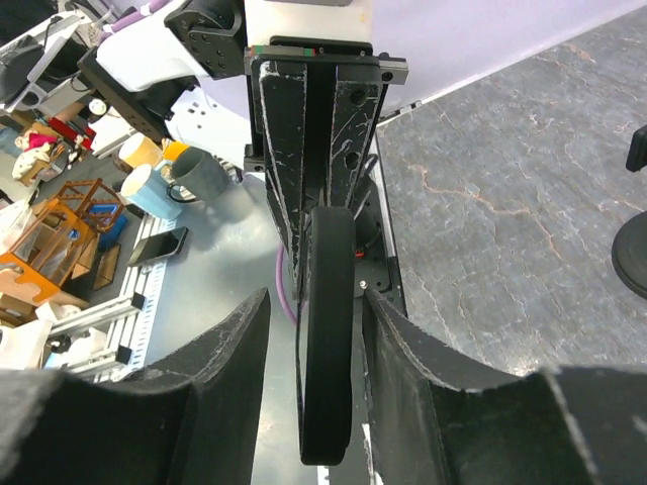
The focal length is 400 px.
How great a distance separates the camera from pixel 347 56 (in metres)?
0.183

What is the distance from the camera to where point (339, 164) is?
204 millimetres

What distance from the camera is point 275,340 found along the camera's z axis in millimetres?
571

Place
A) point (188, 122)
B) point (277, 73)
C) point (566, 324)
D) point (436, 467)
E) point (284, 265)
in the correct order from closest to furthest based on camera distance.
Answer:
point (436, 467) < point (277, 73) < point (566, 324) < point (188, 122) < point (284, 265)

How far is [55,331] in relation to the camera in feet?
2.621

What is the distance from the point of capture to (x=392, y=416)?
87mm

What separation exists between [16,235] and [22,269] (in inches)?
13.56

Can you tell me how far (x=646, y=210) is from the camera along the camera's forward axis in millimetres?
420

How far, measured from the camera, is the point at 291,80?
175 mm

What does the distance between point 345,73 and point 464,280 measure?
1.192 feet

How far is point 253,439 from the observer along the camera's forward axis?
0.360ft

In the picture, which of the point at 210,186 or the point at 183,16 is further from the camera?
the point at 210,186

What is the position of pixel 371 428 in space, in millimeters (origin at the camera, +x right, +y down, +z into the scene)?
(55, 205, 435)

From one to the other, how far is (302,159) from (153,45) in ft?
0.794

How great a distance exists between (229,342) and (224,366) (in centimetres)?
1.4

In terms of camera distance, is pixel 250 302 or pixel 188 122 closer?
pixel 250 302

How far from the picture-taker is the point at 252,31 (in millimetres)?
180

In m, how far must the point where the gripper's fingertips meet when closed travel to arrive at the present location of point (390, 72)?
0.120

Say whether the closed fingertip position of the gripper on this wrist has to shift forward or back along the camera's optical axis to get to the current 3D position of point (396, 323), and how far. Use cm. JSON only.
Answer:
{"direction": "back", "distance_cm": 4.2}

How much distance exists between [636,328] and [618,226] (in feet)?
0.380

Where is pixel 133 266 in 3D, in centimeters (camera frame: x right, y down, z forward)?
(-39.6, 4.8, 82.8)

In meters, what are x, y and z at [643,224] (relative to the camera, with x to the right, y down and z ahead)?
(0.329, -0.019, 0.400)

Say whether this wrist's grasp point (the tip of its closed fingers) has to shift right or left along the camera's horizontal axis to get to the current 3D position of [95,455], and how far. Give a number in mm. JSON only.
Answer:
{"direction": "left", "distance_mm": 22}

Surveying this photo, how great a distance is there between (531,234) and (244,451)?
1.516 feet

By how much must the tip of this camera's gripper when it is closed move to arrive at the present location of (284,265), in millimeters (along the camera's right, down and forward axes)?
(-58, 14, 488)

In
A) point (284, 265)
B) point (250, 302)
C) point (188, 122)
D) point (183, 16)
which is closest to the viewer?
point (250, 302)

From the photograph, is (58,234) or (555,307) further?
(58,234)
